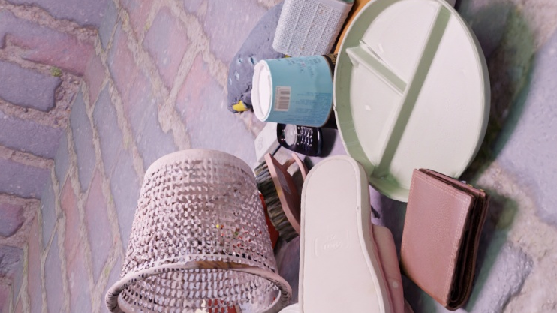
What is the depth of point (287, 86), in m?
0.853
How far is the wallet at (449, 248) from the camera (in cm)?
69.2
